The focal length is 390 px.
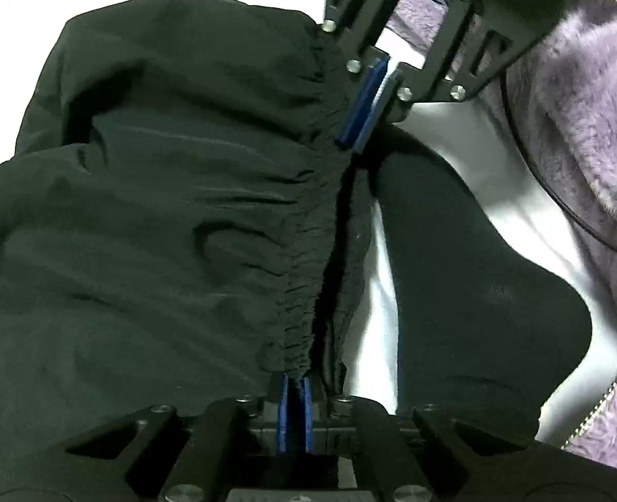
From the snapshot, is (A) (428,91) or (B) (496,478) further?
(A) (428,91)

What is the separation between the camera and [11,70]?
0.338 metres

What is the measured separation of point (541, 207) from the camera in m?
0.229

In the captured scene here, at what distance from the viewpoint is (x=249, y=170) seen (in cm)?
20.0

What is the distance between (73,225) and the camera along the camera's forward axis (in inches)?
7.54

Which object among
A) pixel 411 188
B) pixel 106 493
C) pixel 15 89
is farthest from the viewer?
pixel 15 89

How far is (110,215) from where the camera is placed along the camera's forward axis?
19.1cm

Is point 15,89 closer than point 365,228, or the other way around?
point 365,228

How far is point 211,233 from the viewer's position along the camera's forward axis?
0.189m

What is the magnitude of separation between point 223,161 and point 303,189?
0.046 m

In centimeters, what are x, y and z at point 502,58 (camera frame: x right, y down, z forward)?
(8.5, -8.7, 14.2)

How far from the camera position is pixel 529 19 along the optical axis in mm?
125

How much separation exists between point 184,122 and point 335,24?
0.106 metres

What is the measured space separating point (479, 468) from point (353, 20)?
204mm

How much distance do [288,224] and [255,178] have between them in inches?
1.31

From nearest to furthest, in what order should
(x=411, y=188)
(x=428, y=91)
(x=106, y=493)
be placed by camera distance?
(x=106, y=493), (x=428, y=91), (x=411, y=188)

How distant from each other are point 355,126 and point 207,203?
3.34 inches

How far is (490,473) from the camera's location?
0.058 meters

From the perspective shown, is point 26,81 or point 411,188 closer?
point 411,188

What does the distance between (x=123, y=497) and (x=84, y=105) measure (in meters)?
0.247

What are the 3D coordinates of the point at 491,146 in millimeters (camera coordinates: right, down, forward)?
(131, -78, 252)

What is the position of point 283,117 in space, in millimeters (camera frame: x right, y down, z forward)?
(-14, -78, 217)

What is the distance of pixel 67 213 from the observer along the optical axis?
0.629ft
